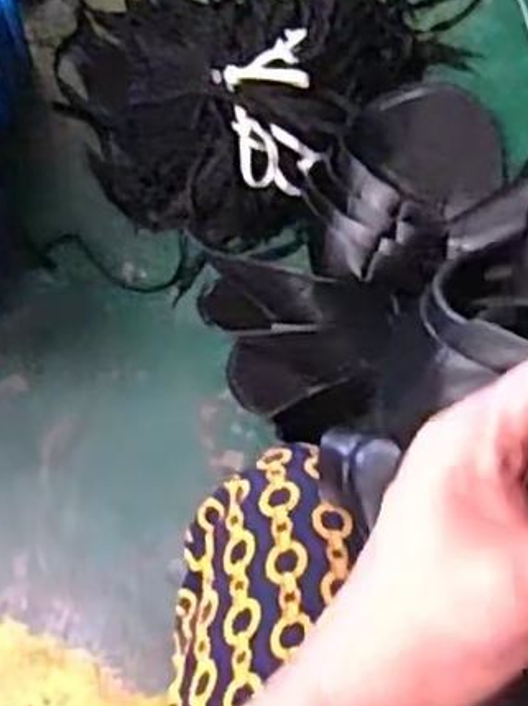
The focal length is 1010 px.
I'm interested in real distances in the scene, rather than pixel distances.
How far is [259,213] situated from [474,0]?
15.17 inches

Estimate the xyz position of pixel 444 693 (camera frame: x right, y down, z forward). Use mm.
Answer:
(49, 91, 286)

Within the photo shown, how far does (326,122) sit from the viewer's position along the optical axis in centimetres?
97.9

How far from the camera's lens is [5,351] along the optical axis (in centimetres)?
104.4

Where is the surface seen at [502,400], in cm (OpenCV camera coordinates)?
(6.8, 1.3, 28.9)

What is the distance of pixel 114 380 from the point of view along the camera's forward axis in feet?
3.45

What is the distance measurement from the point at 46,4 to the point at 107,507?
608mm

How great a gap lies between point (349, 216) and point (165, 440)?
0.29 m

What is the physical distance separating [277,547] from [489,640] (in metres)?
0.26

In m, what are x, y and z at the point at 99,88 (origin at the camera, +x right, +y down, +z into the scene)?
(-0.188, -0.303, 1.133)

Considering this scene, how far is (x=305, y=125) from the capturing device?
97.7 centimetres

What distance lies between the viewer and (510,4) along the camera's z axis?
3.730 ft

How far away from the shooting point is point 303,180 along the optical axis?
1.01 m

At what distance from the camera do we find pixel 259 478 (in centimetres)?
55.9

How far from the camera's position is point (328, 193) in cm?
97.6

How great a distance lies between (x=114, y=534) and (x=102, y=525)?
0.01m

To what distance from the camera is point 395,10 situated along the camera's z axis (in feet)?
3.67
